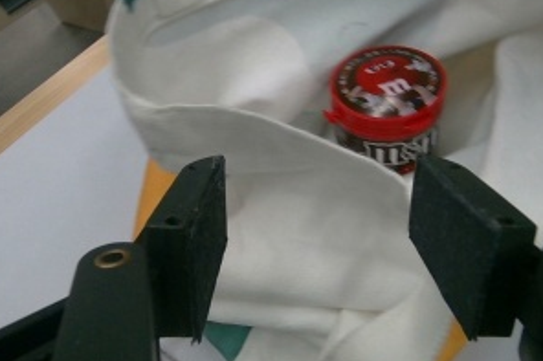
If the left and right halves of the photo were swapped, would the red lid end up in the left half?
yes
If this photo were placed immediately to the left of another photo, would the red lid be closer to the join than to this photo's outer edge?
yes
